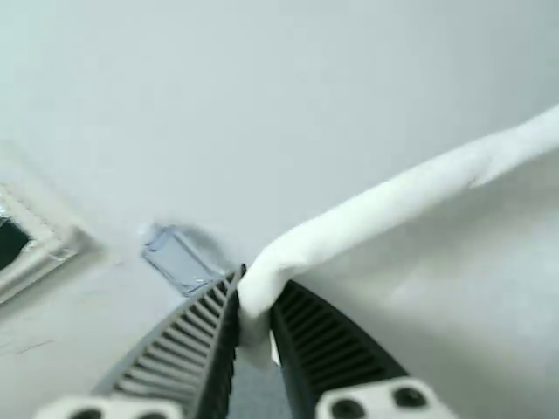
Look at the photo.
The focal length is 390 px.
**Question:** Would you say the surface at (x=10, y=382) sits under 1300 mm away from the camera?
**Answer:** yes

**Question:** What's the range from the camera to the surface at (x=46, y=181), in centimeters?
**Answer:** 54.2

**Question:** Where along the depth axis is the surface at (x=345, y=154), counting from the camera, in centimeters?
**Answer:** 54.1

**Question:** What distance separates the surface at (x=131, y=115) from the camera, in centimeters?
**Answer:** 50.1

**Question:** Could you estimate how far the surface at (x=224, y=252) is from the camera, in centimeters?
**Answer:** 60.8

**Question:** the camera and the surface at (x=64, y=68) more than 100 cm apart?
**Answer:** no

